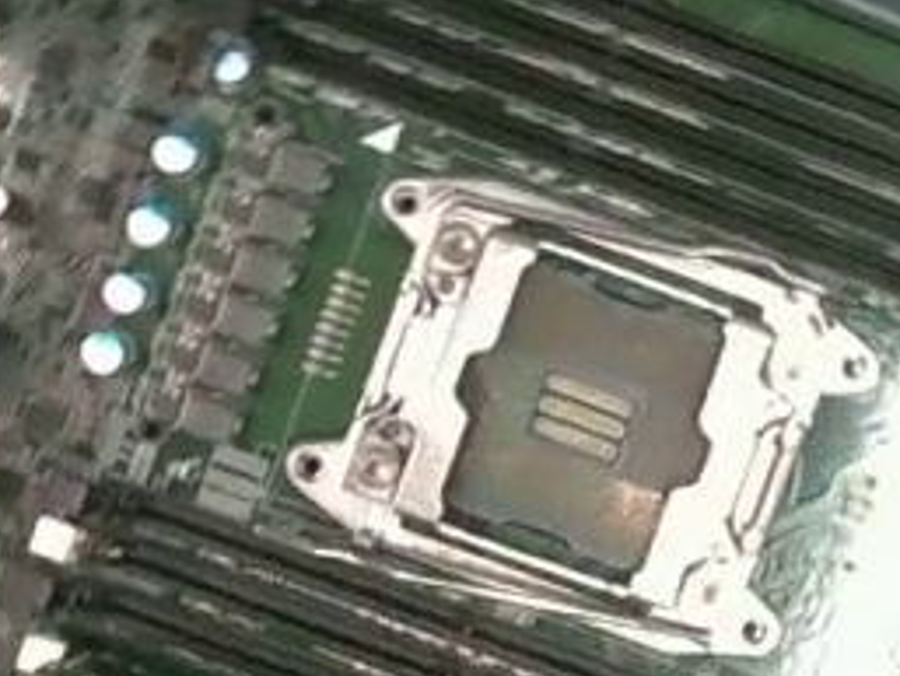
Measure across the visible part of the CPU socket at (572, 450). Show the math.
Real span ≈ 7.7 cm
Endpoints: (525, 607), (638, 235)
Span in pixels = √((638 − 525)² + (607 − 235)²) = 389 px
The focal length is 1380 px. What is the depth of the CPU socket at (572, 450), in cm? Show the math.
Distance from the camera = focal length × real span / span in pixels = 1380 × 7.7 / 389 = 27.3 cm
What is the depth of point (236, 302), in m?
0.270
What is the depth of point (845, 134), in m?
0.271
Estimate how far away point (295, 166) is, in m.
0.270
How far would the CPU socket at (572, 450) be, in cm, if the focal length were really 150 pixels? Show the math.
Distance from the camera = focal length × real span / span in pixels = 150 × 7.7 / 389 = 3.0 cm
